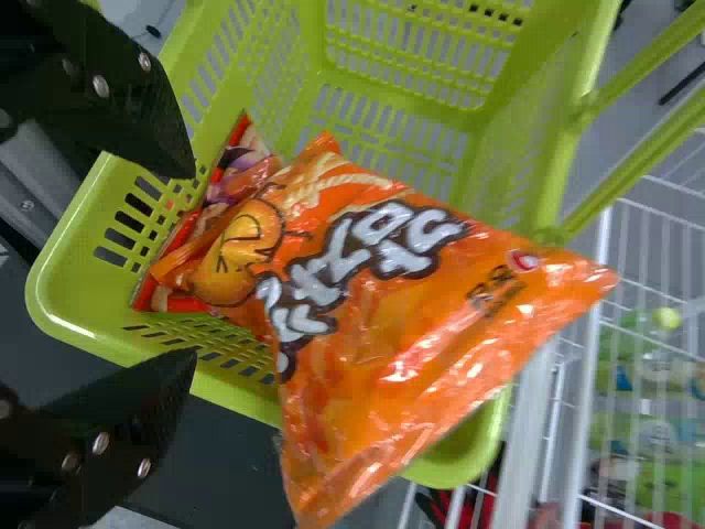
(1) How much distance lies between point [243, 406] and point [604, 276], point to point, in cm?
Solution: 17.8 centimetres
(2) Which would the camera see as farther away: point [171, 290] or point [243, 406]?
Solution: point [171, 290]
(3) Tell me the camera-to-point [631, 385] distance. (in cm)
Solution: 60.5 centimetres
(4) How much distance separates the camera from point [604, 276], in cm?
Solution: 19.1 centimetres
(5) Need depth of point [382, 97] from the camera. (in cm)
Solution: 44.9 centimetres
